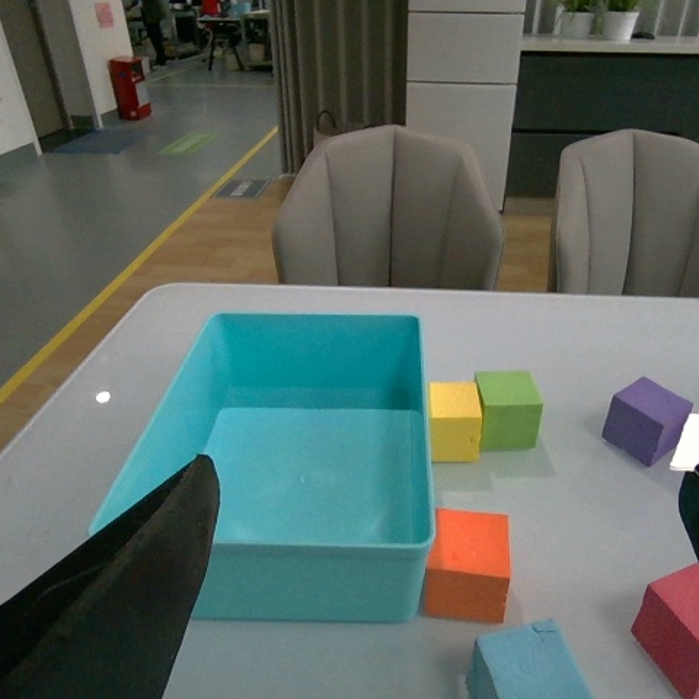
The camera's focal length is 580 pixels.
Quick one: is the gripper right or left of the speckled blue block at pixel 524,661 in the frame? -> Left
Horizontally in the frame, is the orange cube at pixel 469,557 to the right or left of the hand? -> Right
Which vertical image direction should the gripper follow to line up with the speckled blue block at pixel 524,661? -> Down
